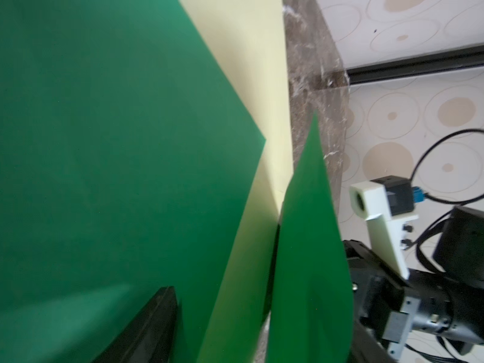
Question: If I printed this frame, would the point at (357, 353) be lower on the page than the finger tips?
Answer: Yes.

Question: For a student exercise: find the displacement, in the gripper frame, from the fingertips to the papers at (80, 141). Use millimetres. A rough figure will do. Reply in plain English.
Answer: 56 mm left, 68 mm up and 6 mm forward from the fingertips.

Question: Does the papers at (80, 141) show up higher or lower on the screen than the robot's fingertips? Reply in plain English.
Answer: In the image, the papers at (80, 141) appears higher than the robot's fingertips.

